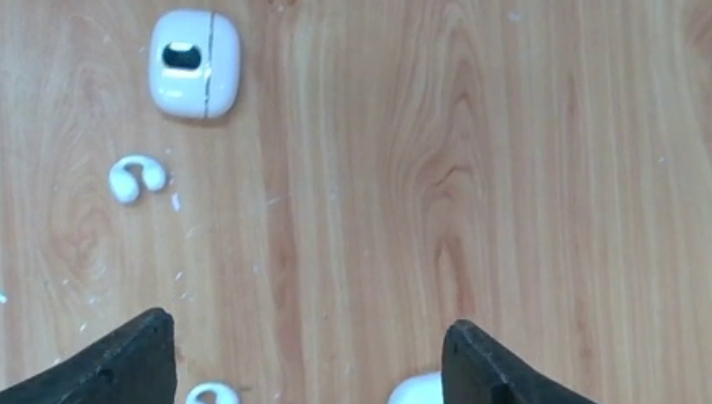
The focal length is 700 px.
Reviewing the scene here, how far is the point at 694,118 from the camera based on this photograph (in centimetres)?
43.8

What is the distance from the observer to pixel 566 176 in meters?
0.416

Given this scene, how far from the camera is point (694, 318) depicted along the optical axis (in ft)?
1.413

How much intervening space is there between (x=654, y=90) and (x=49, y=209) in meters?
0.353

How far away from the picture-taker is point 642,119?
0.430m

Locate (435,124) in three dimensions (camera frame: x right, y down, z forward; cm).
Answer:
(4.5, -4.3, 39.9)

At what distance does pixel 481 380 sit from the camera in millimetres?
105

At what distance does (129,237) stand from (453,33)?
21.2 cm

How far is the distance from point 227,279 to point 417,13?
18.2 cm

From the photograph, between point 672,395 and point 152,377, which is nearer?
point 152,377

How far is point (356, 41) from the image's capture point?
1.284 feet

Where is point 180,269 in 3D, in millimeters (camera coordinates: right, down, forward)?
(-92, 36, 362)

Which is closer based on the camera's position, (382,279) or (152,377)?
(152,377)

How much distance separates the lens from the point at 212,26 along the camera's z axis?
0.352m

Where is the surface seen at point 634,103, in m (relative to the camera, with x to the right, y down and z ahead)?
(0.167, -0.059, 0.429)

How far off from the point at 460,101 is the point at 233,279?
162 millimetres

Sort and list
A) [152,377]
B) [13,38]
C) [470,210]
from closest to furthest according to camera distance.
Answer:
[152,377] < [13,38] < [470,210]

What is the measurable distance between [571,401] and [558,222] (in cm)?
33.0

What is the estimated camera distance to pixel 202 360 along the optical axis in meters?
0.362

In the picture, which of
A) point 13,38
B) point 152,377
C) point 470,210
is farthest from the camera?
point 470,210

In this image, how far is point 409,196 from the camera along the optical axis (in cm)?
39.3

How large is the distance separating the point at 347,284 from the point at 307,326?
3.2 centimetres
